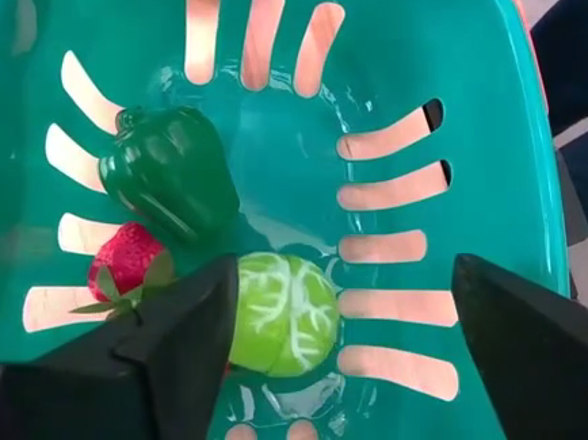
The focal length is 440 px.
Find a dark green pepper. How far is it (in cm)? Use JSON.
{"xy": [165, 175], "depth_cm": 16.7}
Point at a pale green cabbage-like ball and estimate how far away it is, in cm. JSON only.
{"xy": [286, 332], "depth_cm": 14.7}
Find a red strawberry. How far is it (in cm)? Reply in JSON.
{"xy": [129, 251], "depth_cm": 16.9}
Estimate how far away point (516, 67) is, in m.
0.14
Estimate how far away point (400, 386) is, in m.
0.18
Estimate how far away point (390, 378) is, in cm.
19.0
